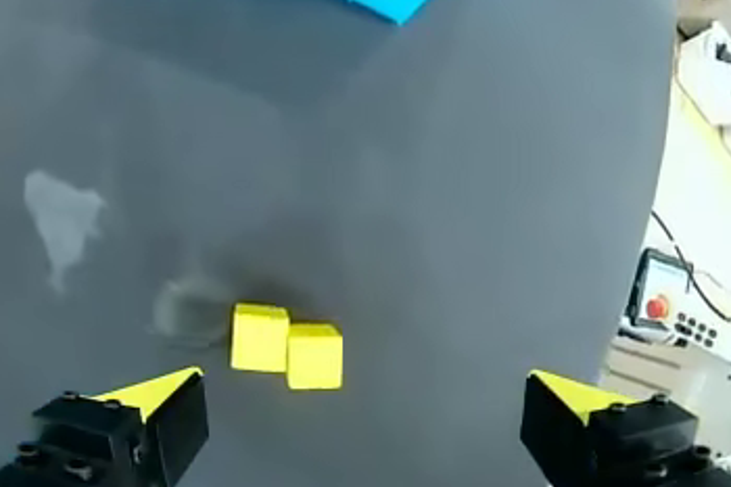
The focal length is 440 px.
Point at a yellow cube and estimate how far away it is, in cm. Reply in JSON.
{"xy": [312, 341], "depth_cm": 23.2}
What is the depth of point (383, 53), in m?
0.279
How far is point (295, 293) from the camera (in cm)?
26.2
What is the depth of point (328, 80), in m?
0.269
